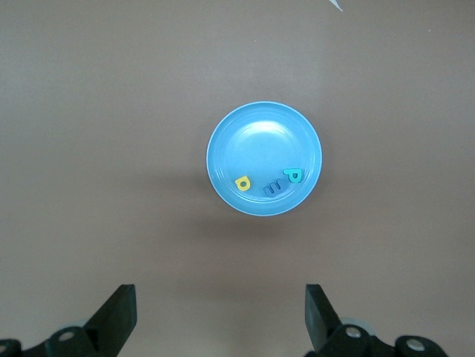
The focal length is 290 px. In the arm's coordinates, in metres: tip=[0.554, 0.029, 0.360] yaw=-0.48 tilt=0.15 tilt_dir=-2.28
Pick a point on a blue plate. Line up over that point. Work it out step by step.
Blue plate: pixel (260, 141)
Spot straight below the gripper: (240, 169)
Offset right in the picture: about 0.034 m
Offset up in the picture: about 0.048 m
Picture right, in the arm's axes = (cos(yaw), sin(yaw)) = (cos(-0.48), sin(-0.48)) = (0.887, -0.462)
Picture up, in the arm's axes = (-sin(yaw), cos(yaw)) = (0.462, 0.887)
Move = offset right * picture right + offset up * picture up = 0.034 * (0.887, -0.462) + 0.048 * (0.462, 0.887) = (0.052, 0.027) m
New position = tip + move = (0.554, 0.029) + (0.052, 0.027) = (0.606, 0.056) m
Length of the move = sqrt(0.052^2 + 0.027^2) = 0.059 m
Already lined up (within 0.02 m)? 0.059 >= 0.02, so no
